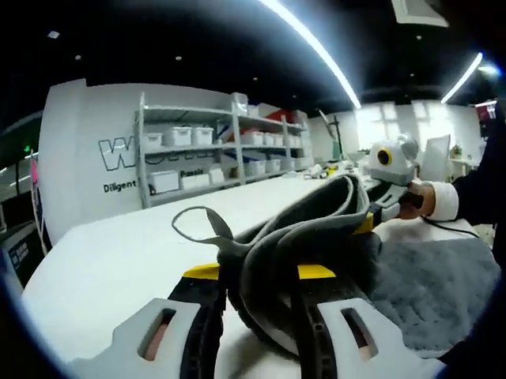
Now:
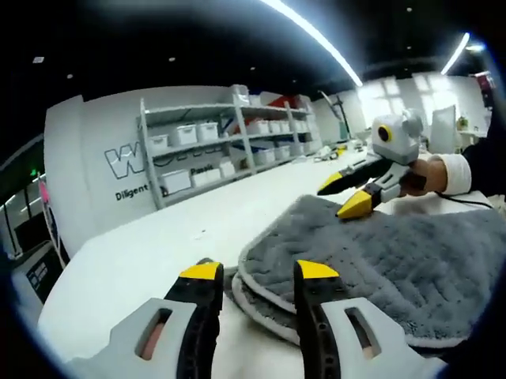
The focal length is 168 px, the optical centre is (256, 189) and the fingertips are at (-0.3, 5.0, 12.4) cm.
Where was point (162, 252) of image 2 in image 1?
[148, 252]
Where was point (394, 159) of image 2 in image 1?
[392, 180]
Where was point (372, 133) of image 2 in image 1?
[371, 155]
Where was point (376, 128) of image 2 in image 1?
[376, 150]
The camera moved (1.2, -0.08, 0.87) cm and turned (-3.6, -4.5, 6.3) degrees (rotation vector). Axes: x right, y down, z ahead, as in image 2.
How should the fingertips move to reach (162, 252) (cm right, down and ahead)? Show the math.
In image 1: (148, 252)
Lens distortion: too large to triangulate
Estimated depth ~ 28.9 cm
Right of the camera ~ -19.2 cm
Down from the camera ~ 12.9 cm
From the fingertips = (right, down, depth) - fingertips = (-19.2, 12.9, 28.9) - (-0.3, 5.0, 12.4) = (-18.9, 7.9, 16.5) cm
Between the fingers? no
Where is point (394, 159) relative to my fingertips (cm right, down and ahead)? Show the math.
In image 1: (392, 180)
Lens distortion: too large to triangulate
Estimated depth ~ 17.9 cm
Right of the camera ~ 20.2 cm
Down from the camera ~ -4.4 cm
From the fingertips = (right, down, depth) - fingertips = (20.2, -4.4, 17.9) - (-0.3, 5.0, 12.4) = (20.5, -9.4, 5.5) cm
Between the fingers? no
